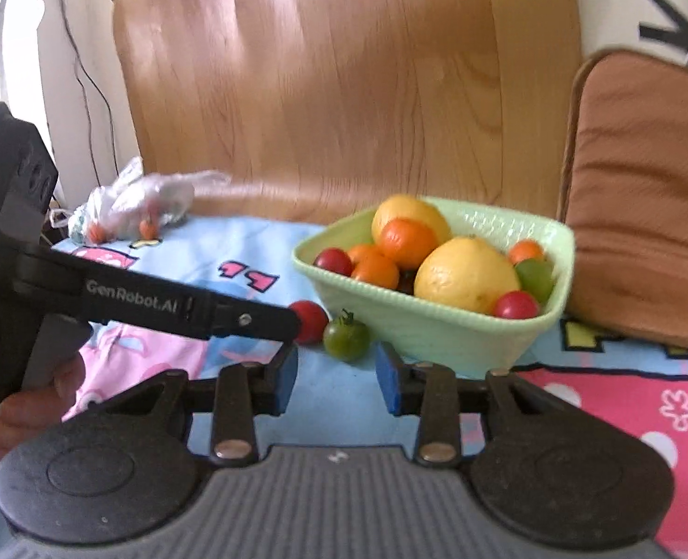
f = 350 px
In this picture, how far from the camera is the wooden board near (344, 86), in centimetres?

36 cm

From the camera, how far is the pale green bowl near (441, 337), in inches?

7 in

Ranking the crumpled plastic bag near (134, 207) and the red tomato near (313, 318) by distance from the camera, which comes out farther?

the crumpled plastic bag

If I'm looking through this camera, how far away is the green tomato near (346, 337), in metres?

0.20 m

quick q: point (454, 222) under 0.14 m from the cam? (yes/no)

no

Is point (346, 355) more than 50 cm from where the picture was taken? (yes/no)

no

